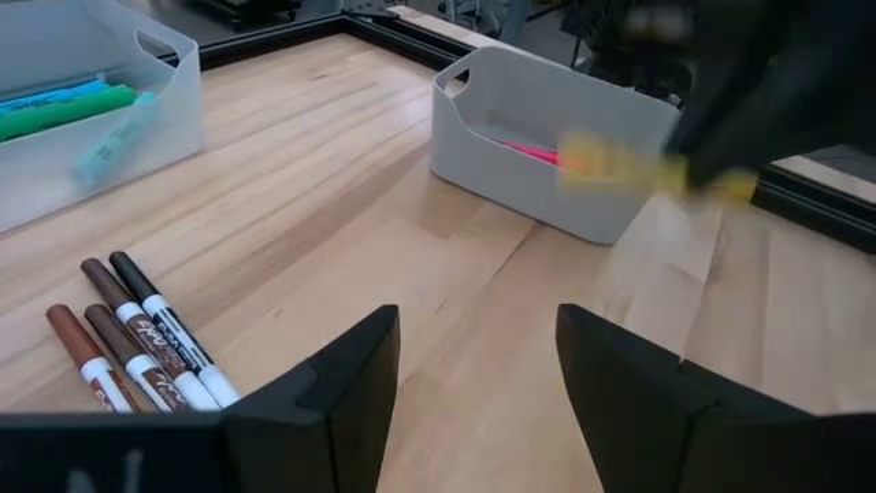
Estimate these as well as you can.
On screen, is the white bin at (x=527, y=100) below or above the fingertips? Above.
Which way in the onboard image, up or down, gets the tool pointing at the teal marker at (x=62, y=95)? Up.
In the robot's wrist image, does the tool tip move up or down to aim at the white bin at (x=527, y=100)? Up.
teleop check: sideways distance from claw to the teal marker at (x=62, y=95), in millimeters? 321 millimetres to the left.
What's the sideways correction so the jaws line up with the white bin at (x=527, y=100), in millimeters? 75 millimetres to the right.
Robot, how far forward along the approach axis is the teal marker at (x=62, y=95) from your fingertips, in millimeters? 282 millimetres.
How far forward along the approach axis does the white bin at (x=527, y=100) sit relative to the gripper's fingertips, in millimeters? 373 millimetres.
